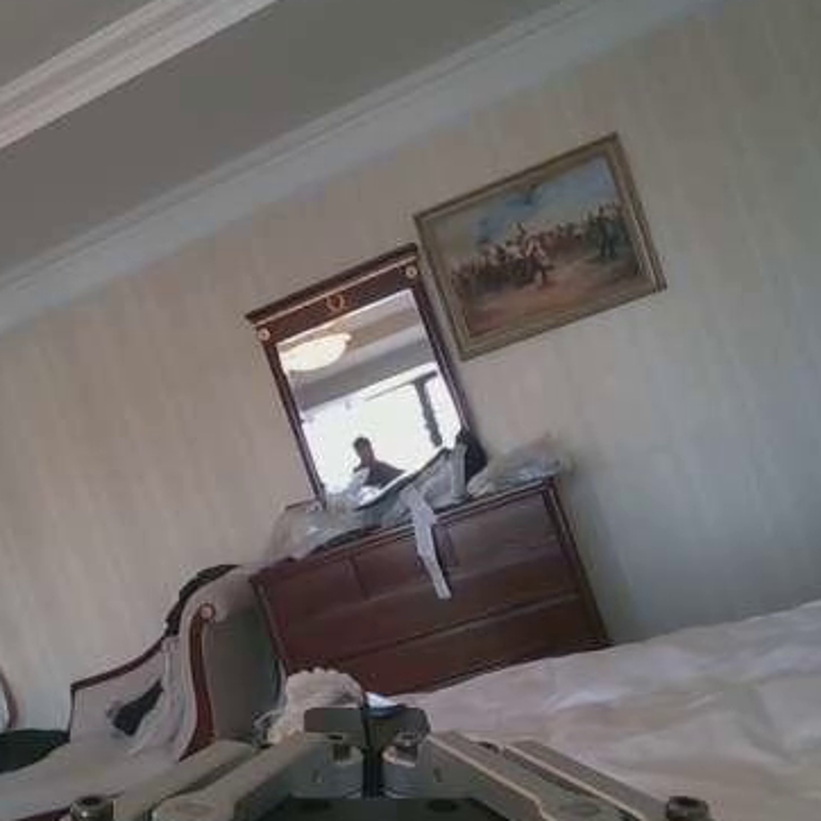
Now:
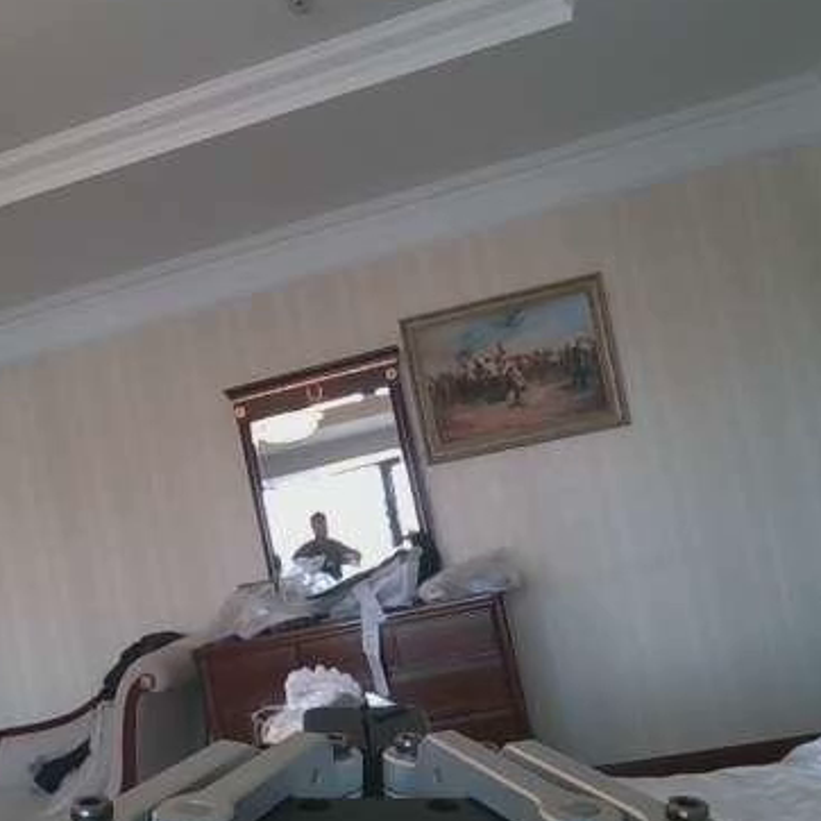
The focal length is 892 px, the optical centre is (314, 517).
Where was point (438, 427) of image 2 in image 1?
[467, 320]
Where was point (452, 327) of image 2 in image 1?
[468, 214]
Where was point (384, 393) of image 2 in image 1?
[407, 294]
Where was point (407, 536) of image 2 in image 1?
[448, 438]
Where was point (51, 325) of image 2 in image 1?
[63, 275]
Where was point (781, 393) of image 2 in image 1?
out of view
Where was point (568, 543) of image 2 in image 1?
[615, 419]
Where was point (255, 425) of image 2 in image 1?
[281, 348]
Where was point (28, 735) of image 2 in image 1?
[102, 683]
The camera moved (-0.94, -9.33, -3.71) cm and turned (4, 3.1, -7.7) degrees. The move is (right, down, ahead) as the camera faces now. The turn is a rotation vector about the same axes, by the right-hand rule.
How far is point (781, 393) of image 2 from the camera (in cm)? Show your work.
Match in image 1: out of view, so can't triangulate
Estimated depth ≈ 335.9 cm
